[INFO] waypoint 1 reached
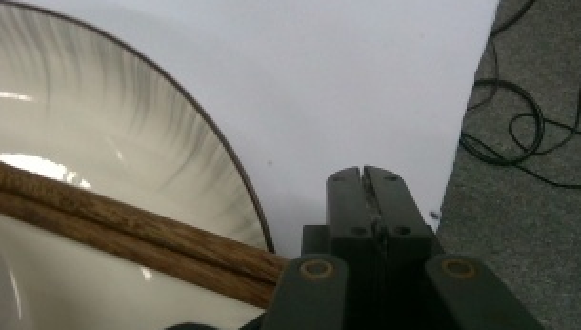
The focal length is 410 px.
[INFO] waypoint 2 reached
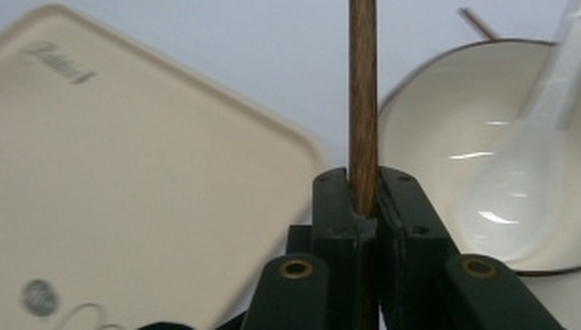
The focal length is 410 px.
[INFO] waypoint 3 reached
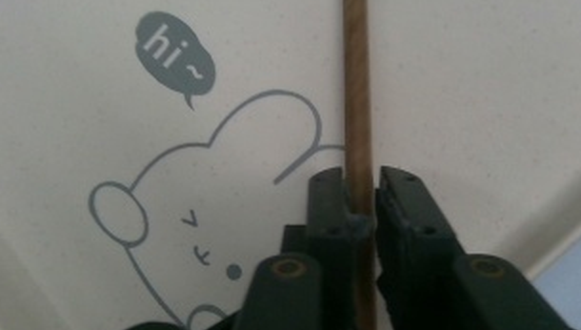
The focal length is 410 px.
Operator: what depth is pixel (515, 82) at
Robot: The camera is separated from pixel (515, 82) by 0.116 m.
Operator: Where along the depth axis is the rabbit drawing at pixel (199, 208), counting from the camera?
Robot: Looking through the camera, the rabbit drawing at pixel (199, 208) is about 0.125 m away.
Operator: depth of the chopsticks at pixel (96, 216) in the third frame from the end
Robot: The chopsticks at pixel (96, 216) in the third frame from the end appears at a camera distance of 0.120 m.
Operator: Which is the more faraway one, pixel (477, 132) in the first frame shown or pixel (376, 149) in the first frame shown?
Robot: From the camera's viewpoint, the farther of pixel (477, 132) in the first frame shown and pixel (376, 149) in the first frame shown is pixel (477, 132) in the first frame shown.
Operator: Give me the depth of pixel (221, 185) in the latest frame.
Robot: Along the camera's viewing axis, pixel (221, 185) in the latest frame is 0.125 m out.
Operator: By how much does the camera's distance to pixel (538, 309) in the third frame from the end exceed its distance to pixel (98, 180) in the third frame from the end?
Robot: Pixel (538, 309) in the third frame from the end is farther from the camera than pixel (98, 180) in the third frame from the end by 0.600 m.
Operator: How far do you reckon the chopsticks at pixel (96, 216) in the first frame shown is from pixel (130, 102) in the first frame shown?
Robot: The direct distance between the chopsticks at pixel (96, 216) in the first frame shown and pixel (130, 102) in the first frame shown works out to 0.035 m.
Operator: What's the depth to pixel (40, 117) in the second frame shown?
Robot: The camera sees pixel (40, 117) in the second frame shown at a depth of 0.372 m.
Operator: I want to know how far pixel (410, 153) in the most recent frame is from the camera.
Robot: As far as I can tell, pixel (410, 153) in the most recent frame is 0.118 m from the camera.
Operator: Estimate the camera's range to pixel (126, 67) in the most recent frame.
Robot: The estimated depth of pixel (126, 67) in the most recent frame from the camera is 0.134 m.
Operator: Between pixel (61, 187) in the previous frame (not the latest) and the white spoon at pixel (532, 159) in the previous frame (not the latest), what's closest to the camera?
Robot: Of pixel (61, 187) in the previous frame (not the latest) and the white spoon at pixel (532, 159) in the previous frame (not the latest), the one in front from the camera's view is the white spoon at pixel (532, 159) in the previous frame (not the latest).
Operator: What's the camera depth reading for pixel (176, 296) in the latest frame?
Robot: From the lens, pixel (176, 296) in the latest frame is about 0.123 m away.
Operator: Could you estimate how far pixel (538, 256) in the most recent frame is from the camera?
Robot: The camera is separated from pixel (538, 256) in the most recent frame by 0.107 m.
